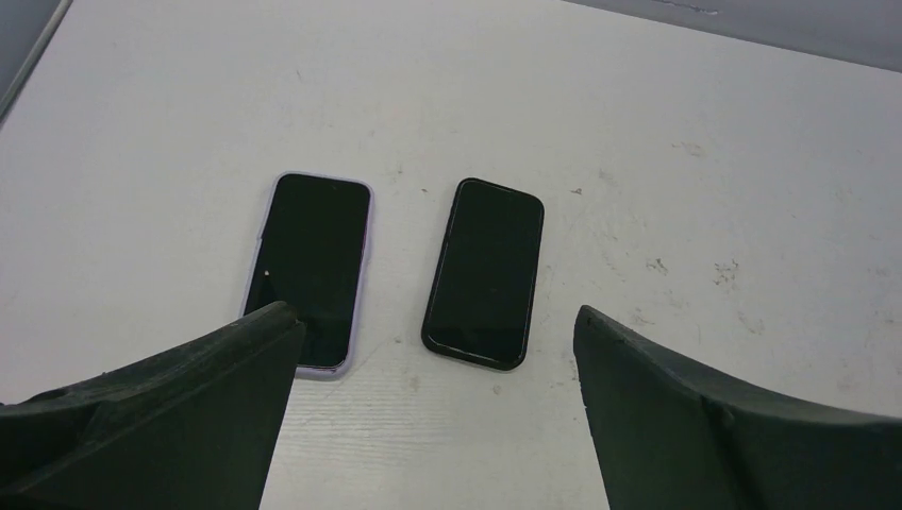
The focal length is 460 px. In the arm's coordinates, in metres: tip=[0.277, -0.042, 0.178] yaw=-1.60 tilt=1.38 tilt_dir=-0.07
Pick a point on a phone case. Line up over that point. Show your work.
Phone case: at (320, 374)
Going straight down, the gripper lands at: (383, 408)
Error right in the picture ≈ -0.042 m
Error up in the picture ≈ 0.018 m
Picture right, in the arm's axes = (cos(yaw), sin(yaw)) = (cos(-1.60), sin(-1.60)) = (-0.029, -1.000)
Picture up, in the arm's axes = (-sin(yaw), cos(yaw)) = (1.000, -0.029)
Move = error right × picture right + error up × picture up = -0.042 × (-0.029, -1.000) + 0.018 × (1.000, -0.029) = (0.019, 0.041) m
Goal = tip + move = (0.277, -0.042) + (0.019, 0.041) = (0.296, -0.001) m
Distance to move = √(0.019² + 0.041²) = 0.045 m
Already lined up (within 0.02 m)? 0.045 ≥ 0.02, so no
